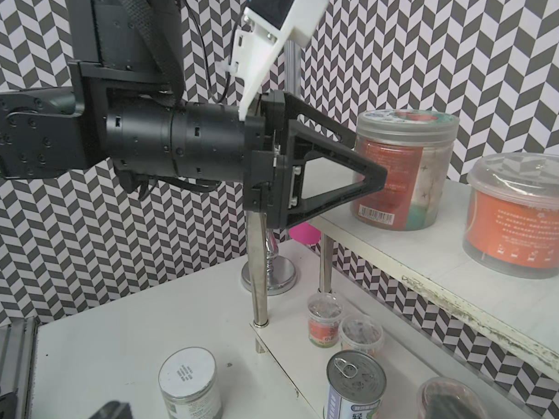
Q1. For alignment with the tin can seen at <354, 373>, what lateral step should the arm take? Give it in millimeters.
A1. 117 right

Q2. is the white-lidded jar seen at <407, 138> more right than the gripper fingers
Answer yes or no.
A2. yes

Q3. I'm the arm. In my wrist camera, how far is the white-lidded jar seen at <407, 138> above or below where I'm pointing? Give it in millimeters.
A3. 42 up

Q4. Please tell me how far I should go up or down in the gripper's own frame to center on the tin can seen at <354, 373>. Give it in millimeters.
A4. 238 down

